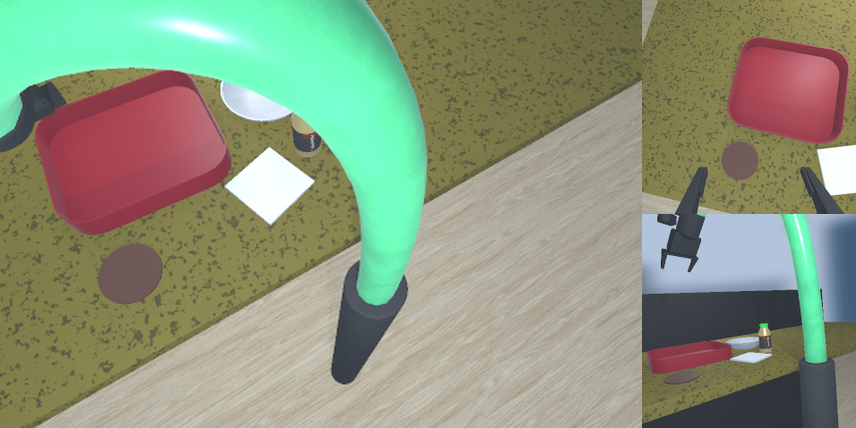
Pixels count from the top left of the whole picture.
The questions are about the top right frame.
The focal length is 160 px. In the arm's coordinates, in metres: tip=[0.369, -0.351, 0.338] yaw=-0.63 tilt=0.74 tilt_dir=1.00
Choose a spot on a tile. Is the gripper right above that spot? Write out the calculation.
Tile: at (844, 170)
Spot straight below the gripper: (750, 150)
Error right in the image ≈ 0.219 m
Error up in the image ≈ -0.044 m
Image right, in the arm's axes = (cos(yaw), sin(yaw)) = (cos(-0.63), sin(-0.63)) = (0.808, -0.589)
Image up, in the arm's axes = (-sin(yaw), cos(yaw)) = (0.589, 0.808)
Move = error right · image right + error up · image up = 0.219 · (0.808, -0.589) + (-0.044) · (0.589, 0.808) = (0.151, -0.165) m
Target = tip + move = (0.369, -0.351) + (0.151, -0.165) = (0.520, -0.516) m
Length of the move = √(0.151² + (-0.165)²) = 0.224 m
Lined up (within 0.02 m)? 0.224 ≥ 0.02, so no
